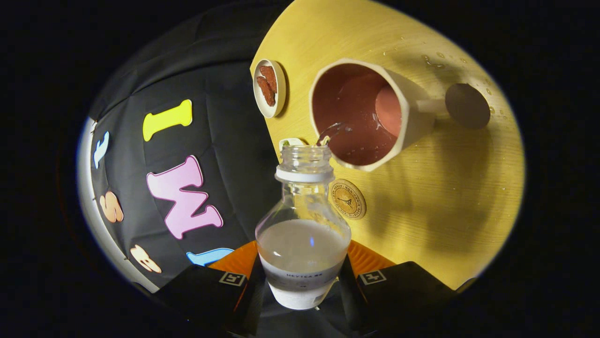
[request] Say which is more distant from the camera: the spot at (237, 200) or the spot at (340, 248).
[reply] The spot at (237, 200), I'd say.
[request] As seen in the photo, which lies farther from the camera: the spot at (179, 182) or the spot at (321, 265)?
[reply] The spot at (179, 182) is the farther one.
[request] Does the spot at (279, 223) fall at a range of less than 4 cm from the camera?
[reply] nope
